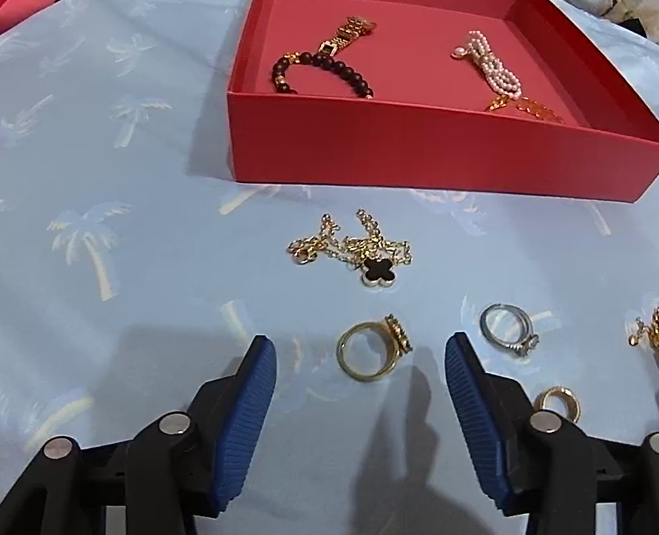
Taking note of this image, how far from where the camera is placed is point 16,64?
24.3cm

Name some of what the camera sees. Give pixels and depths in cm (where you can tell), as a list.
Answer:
- silver ring (507, 329)
- red tray (425, 160): 17.7 cm
- clover chain (364, 255)
- gold ring (371, 350)
- dark bead bracelet (326, 62)

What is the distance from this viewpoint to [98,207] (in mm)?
166

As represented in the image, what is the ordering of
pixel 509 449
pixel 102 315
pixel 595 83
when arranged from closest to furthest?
pixel 509 449 < pixel 102 315 < pixel 595 83

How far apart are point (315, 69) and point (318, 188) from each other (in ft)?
0.346

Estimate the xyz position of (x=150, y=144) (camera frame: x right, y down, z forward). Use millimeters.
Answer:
(-93, -62, 195)

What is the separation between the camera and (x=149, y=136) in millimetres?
198

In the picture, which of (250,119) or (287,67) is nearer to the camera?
(250,119)

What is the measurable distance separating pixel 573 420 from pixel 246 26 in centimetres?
22.5

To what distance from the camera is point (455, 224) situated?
0.594ft

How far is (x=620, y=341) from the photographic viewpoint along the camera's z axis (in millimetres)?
149

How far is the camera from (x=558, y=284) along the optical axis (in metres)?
0.165

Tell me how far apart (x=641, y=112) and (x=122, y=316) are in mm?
296

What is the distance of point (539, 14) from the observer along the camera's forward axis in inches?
11.17

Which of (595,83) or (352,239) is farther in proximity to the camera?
(595,83)

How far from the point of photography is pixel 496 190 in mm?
194

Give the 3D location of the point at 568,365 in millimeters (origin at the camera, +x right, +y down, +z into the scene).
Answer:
(92, 40, 141)
